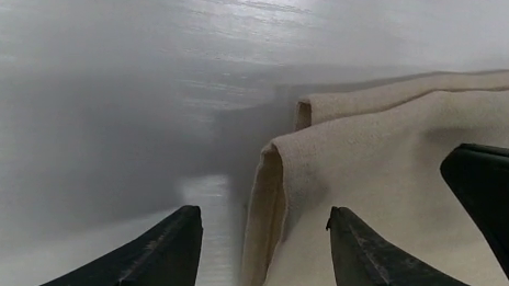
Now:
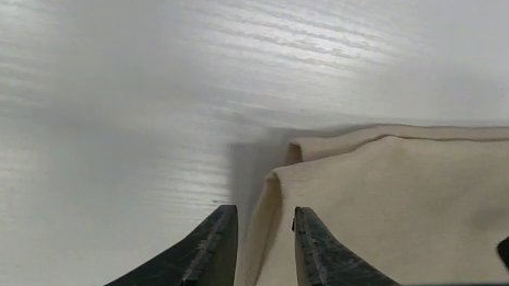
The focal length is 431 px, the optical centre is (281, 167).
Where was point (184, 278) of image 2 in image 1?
on the gripper
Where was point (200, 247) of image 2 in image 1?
on the gripper
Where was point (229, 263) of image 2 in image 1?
on the gripper
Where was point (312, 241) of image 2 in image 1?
on the gripper
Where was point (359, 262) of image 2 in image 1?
on the gripper
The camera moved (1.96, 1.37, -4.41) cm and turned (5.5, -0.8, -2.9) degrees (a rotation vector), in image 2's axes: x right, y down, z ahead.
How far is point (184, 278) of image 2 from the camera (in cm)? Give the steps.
Match in image 1: it moves with the camera, so can't triangulate
Estimated depth ≈ 8.5 cm
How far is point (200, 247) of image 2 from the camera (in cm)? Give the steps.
Match in image 1: it moves with the camera, so can't triangulate
Estimated depth ≈ 10.4 cm
